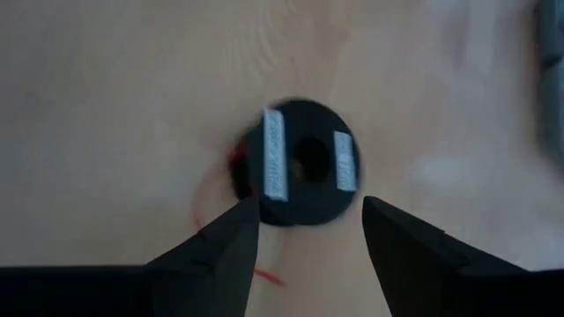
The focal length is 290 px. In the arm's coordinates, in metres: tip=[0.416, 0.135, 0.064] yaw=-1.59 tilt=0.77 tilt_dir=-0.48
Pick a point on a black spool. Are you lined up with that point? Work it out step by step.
Black spool: at (303, 165)
Where the gripper would land if lowered vertically: (281, 217)
Offset right in the picture ≈ 0.015 m
Offset up in the picture ≈ 0.029 m
Picture right, in the arm's axes = (cos(yaw), sin(yaw)) = (cos(-1.59), sin(-1.59)) = (-0.019, -1.000)
Picture up, in the arm's axes = (-sin(yaw), cos(yaw)) = (1.000, -0.019)
Move = offset right × picture right + offset up × picture up = 0.015 × (-0.019, -1.000) + 0.029 × (1.000, -0.019) = (0.029, -0.016) m
Goal = tip + move = (0.416, 0.135) + (0.029, -0.016) = (0.445, 0.119) m
Distance to move = √(0.029² + (-0.016)²) = 0.033 m
Lined up (within 0.02 m)? 0.033 ≥ 0.02, so no
